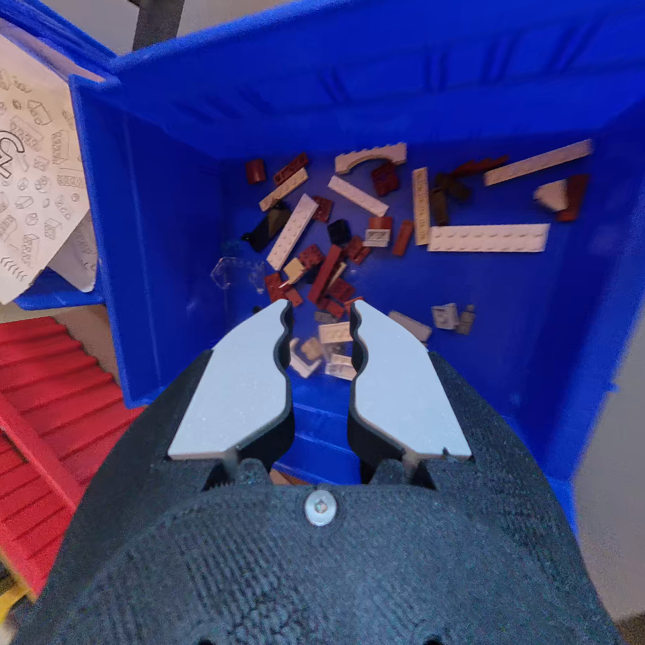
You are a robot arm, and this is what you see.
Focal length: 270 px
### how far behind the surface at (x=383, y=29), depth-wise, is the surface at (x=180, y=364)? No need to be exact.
Roughly 14 cm farther from the camera.

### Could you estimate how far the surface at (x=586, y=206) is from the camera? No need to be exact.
That's 15 cm.

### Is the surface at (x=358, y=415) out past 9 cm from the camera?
no

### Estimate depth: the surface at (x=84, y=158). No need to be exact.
The camera is 16 cm from the surface at (x=84, y=158).

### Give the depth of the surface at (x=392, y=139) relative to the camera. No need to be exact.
Approximately 18 cm.

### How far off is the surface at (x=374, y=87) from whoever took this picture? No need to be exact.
Depth: 13 cm.

